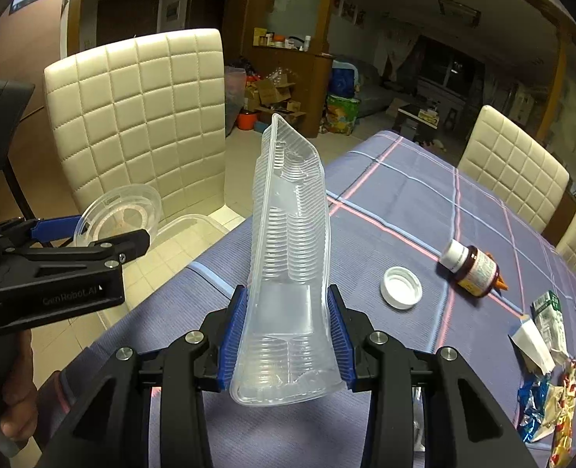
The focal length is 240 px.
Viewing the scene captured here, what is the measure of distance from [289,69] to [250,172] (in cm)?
117.6

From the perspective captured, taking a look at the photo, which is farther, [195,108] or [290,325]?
[195,108]

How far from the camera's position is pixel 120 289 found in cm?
8.5

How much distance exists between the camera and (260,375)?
10.7 cm

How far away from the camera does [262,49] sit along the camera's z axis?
6.283ft

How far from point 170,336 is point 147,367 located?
95mm

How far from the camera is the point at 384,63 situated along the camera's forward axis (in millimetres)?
4342

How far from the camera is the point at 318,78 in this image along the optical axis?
1.864 metres

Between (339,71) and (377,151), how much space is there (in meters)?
2.436

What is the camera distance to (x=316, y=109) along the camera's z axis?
2.097 m

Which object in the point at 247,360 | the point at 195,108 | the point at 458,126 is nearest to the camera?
the point at 247,360

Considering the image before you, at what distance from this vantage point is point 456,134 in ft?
13.488

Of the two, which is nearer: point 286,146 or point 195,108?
point 286,146

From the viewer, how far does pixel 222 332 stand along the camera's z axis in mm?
80

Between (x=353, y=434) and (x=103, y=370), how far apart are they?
14.9 centimetres

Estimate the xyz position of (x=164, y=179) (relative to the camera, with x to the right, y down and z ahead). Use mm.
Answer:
(-284, -125, 490)

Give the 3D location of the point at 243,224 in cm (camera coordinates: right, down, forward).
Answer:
(-4.5, -1.0, 24.0)

